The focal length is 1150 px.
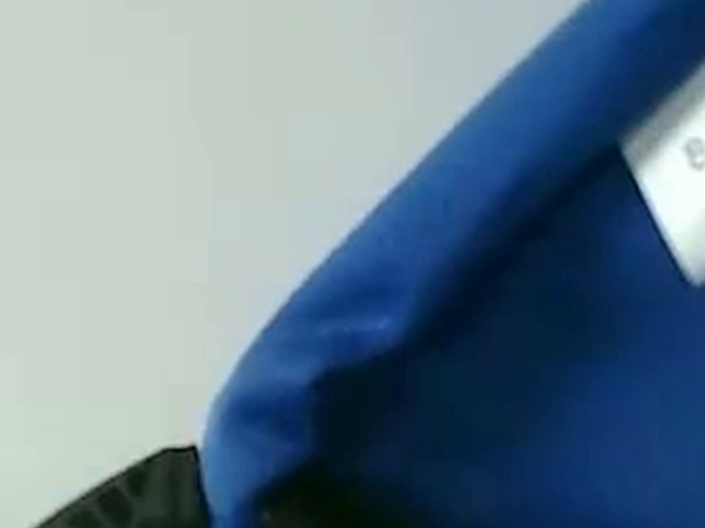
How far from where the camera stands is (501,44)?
588mm

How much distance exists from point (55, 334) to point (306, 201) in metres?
0.148

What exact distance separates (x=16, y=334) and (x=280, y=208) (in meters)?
0.152

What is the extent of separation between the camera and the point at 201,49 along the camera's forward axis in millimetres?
577

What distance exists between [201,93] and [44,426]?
0.192 metres

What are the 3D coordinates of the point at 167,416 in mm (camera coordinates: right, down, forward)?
(-97, 80, 604)

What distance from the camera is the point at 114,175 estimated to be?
584 millimetres

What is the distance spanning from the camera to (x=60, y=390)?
59.5 centimetres

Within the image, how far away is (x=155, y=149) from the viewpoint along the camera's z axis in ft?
1.915

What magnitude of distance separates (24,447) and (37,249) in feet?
0.343

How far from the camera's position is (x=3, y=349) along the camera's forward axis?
23.23 inches

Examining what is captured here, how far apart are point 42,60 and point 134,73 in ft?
0.152

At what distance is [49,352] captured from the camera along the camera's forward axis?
1.944ft

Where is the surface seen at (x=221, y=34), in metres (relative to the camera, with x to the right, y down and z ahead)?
(-0.065, -0.114, 0.576)

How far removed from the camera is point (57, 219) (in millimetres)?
584

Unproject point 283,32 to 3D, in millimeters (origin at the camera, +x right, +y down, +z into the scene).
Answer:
(-35, -116, 577)

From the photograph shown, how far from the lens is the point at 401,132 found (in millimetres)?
587
